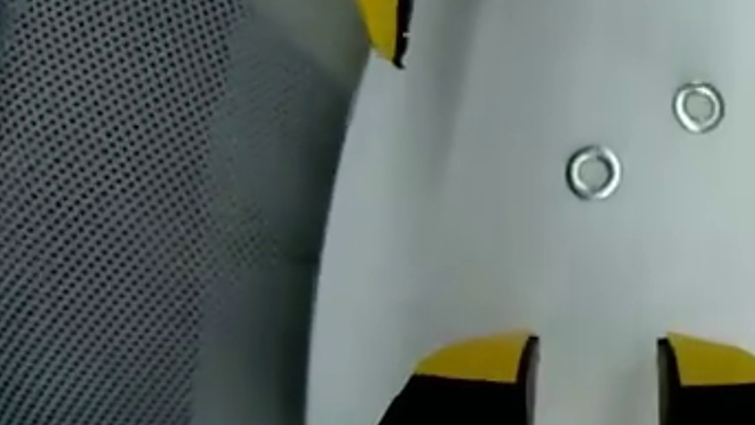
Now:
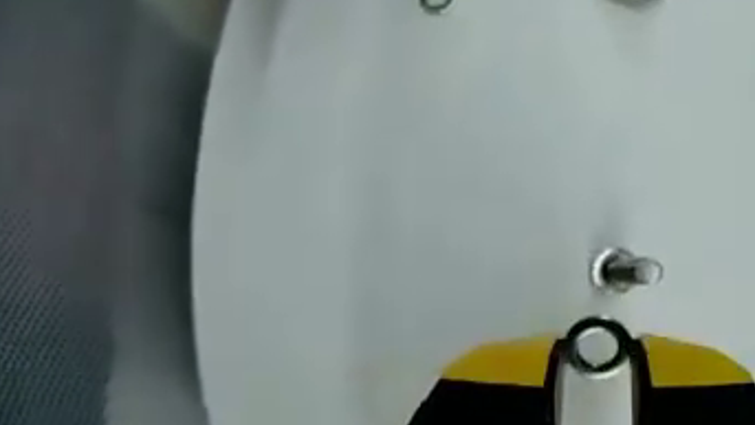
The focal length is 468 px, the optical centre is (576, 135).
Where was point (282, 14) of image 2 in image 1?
[462, 83]
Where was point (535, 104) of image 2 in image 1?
out of view
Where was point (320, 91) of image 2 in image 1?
[522, 219]
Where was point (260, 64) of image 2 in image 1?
[426, 155]
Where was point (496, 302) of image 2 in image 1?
out of view
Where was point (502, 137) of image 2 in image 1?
out of view
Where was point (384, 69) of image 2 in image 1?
[622, 204]
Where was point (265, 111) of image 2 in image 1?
[433, 228]
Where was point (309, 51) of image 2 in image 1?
[505, 153]
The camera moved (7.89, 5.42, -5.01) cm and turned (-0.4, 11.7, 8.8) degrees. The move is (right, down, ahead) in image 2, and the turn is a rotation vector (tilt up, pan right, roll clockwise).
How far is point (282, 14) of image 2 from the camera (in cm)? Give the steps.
Match in image 1: (462, 83)
Lens distortion: too large to triangulate
Estimated depth: about 21.1 cm
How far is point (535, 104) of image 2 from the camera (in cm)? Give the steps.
Match in image 1: out of view, so can't triangulate
Estimated depth: about 21.4 cm
